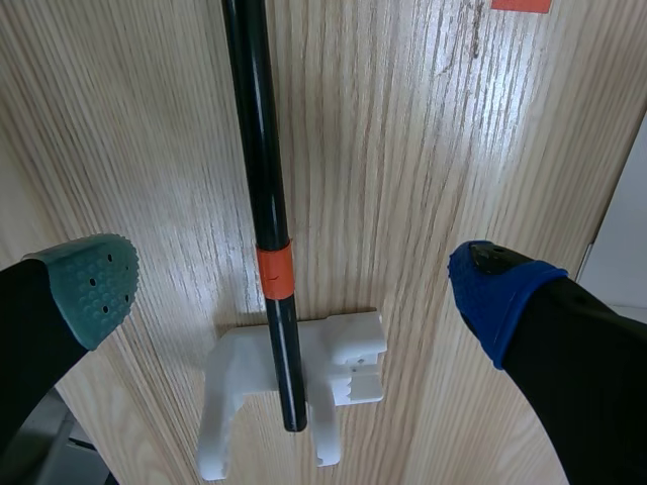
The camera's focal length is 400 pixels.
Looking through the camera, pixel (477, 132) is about 149 mm away.
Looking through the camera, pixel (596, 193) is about 170 mm away.
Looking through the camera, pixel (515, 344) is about 89 mm away.
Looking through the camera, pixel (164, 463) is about 252 mm away.
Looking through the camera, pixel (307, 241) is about 169 mm away.
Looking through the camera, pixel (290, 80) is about 131 mm away.
